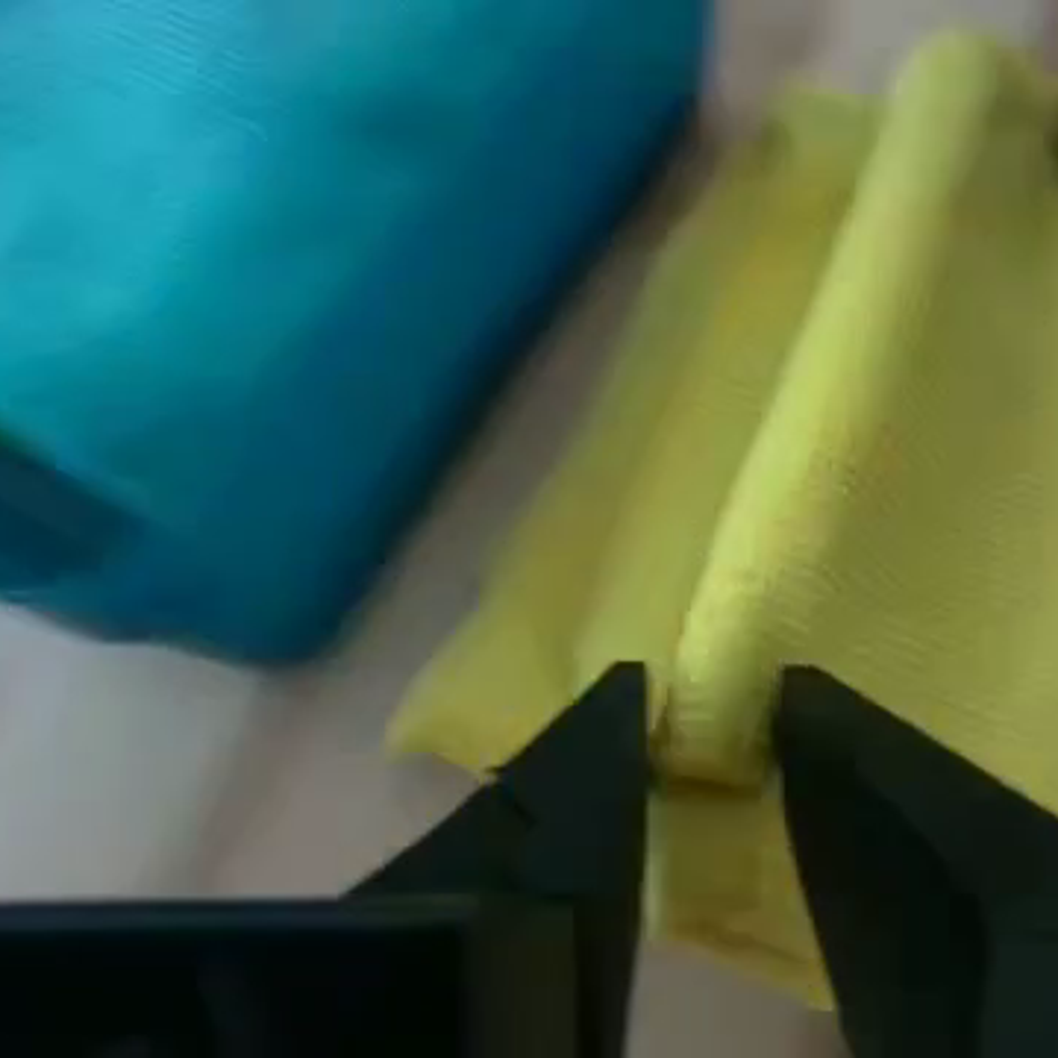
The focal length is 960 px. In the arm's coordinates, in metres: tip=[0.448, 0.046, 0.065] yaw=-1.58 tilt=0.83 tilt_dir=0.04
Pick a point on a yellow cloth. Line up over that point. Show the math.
Yellow cloth: pixel (903, 480)
Going straight down, the gripper lands at: (716, 704)
Gap right in the image ~ 0.029 m
Gap up in the image ~ 0.035 m
Image right, in the arm's axes = (cos(yaw), sin(yaw)) = (cos(-1.58), sin(-1.58)) = (-0.009, -1.000)
Image up, in the arm's axes = (-sin(yaw), cos(yaw)) = (1.000, -0.009)
Move = gap right * image right + gap up * image up = 0.029 * (-0.009, -1.000) + 0.035 * (1.000, -0.009) = (0.035, -0.029) m
Target = tip + move = (0.448, 0.046) + (0.035, -0.029) = (0.483, 0.017) m
Distance to move = sqrt(0.035**2 + (-0.029)**2) = 0.045 m
Lined up before moving (within 0.02 m)? 0.045 >= 0.02, so no
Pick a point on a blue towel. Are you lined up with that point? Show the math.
Blue towel: pixel (204, 224)
Going straight down, the gripper lands at: (716, 704)
Gap right in the image ~ -0.075 m
Gap up in the image ~ 0.077 m
Image right, in the arm's axes = (cos(yaw), sin(yaw)) = (cos(-1.58), sin(-1.58)) = (-0.009, -1.000)
Image up, in the arm's axes = (-sin(yaw), cos(yaw)) = (1.000, -0.009)
Move = gap right * image right + gap up * image up = -0.075 * (-0.009, -1.000) + 0.077 * (1.000, -0.009) = (0.078, 0.074) m
Target = tip + move = (0.448, 0.046) + (0.078, 0.074) = (0.526, 0.120) m
Distance to move = sqrt(0.078**2 + 0.074**2) = 0.108 m
Lined up (within 0.02 m)? 0.108 >= 0.02, so no
